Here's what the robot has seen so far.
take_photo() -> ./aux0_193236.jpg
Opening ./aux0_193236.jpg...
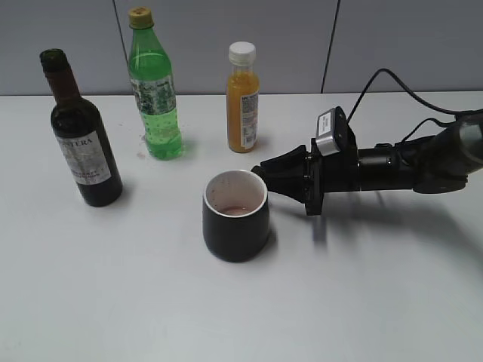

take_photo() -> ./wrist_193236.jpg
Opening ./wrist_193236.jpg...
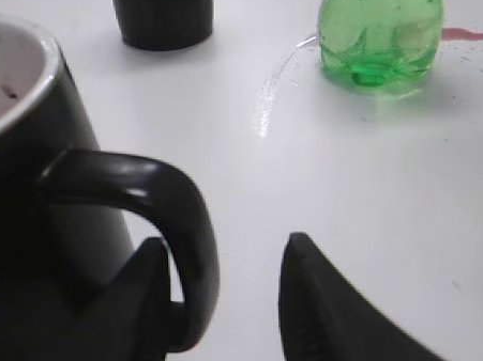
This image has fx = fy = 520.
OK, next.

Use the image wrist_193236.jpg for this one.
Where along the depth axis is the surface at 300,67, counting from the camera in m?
~0.279 m.
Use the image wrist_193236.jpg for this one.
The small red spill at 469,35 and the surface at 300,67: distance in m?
~0.096 m.
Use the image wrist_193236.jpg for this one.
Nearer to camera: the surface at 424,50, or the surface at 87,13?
The surface at 424,50.
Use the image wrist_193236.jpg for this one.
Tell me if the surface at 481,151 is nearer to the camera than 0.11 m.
No.
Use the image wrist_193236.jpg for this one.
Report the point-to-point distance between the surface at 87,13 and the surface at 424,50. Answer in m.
~0.234 m.
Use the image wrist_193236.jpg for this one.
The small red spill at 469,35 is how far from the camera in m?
~0.290 m.
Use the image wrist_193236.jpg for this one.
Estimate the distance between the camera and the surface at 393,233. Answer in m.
~0.180 m.
